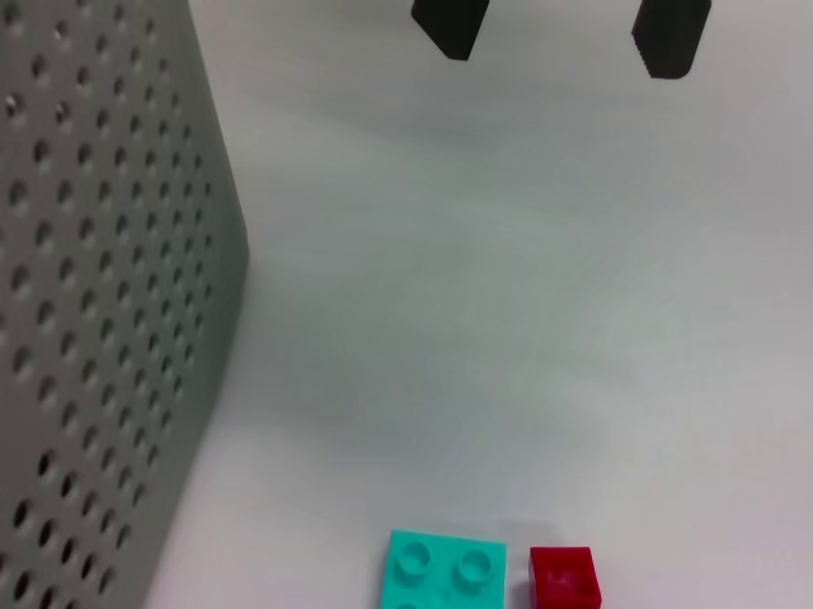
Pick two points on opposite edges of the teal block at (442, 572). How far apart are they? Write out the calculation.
Real size ~ 3.1 cm
Endpoints: (384, 569), (504, 576)
Size in pixels = sqrt((504 - 384)**2 + (576 - 569)**2) = 120 px
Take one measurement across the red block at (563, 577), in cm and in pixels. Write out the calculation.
Real size ~ 1.6 cm
Endpoints: (531, 577), (596, 577)
Size in pixels = 596 - 531 = 65 px
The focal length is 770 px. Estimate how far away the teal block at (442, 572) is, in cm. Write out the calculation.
Depth = focal length * real size / size in pixels = 770 * 3.1 / 120 = 19.9 cm
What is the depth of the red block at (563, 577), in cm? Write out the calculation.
Depth = focal length * real size / size in pixels = 770 * 1.6 / 65 = 19.0 cm
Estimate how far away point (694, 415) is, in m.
0.23
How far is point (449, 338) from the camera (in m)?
0.25
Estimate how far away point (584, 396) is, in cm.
23.8
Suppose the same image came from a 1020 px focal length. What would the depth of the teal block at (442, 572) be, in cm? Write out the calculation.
Depth = focal length * real size / size in pixels = 1020 * 3.1 / 120 = 26.4 cm
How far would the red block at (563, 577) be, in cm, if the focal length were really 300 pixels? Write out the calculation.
Depth = focal length * real size / size in pixels = 300 * 1.6 / 65 = 7.4 cm
